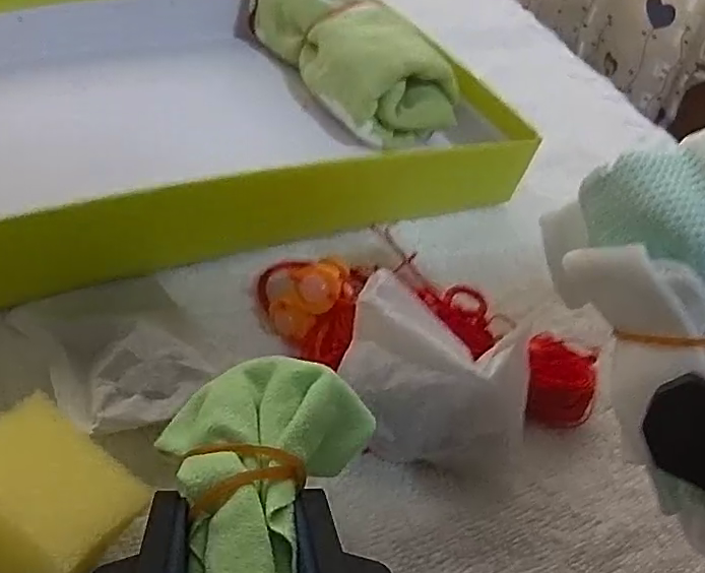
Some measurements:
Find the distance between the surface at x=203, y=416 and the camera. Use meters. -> 0.122 meters
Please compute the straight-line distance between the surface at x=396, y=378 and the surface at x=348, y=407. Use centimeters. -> 2.2 centimeters
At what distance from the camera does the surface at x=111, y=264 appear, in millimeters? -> 163 millimeters
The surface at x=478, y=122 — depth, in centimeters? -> 25.9 centimeters
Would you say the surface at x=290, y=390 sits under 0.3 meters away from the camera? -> yes
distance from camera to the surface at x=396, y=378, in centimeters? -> 14.8 centimeters
